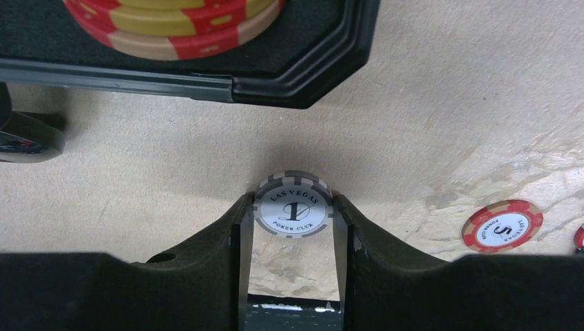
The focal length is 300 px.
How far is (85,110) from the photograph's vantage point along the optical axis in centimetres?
12.1

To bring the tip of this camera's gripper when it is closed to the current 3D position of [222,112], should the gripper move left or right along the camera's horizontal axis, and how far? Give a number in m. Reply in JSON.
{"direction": "left", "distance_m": 0.029}

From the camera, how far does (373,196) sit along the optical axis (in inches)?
5.89

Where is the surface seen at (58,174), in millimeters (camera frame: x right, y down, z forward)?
(-115, 2, 142)

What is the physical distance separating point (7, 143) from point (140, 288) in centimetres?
10.6

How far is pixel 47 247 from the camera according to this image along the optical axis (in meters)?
0.176

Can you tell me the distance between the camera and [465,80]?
0.372 ft

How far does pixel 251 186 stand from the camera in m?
0.146

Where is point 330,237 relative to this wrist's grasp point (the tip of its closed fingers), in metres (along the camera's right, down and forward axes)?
(0.020, 0.023, 0.020)

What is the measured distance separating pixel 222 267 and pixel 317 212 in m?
0.078

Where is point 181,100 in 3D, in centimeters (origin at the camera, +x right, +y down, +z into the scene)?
(-4.6, -2.8, 11.9)

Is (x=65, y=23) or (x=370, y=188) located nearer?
(x=65, y=23)

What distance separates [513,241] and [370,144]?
10.9 cm

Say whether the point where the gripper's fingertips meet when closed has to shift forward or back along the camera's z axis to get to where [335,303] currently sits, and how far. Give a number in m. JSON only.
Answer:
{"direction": "forward", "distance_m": 0.063}

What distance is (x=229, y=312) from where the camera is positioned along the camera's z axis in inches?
3.23

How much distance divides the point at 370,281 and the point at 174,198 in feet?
0.382

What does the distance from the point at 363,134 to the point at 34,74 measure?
0.349 feet

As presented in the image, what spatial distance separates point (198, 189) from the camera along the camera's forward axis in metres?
0.148

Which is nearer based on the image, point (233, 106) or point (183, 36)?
point (183, 36)

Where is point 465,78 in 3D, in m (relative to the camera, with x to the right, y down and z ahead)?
(0.064, -0.035, 0.113)

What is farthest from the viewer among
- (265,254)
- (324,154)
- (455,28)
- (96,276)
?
(265,254)

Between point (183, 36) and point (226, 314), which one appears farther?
point (226, 314)

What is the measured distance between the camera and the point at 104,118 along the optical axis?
0.123 metres

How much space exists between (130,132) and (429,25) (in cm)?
12.4

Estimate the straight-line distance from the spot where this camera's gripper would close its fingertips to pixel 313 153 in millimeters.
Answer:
29

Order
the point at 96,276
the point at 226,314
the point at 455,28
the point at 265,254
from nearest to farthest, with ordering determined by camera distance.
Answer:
the point at 96,276 < the point at 226,314 < the point at 455,28 < the point at 265,254

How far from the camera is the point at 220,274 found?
72 mm
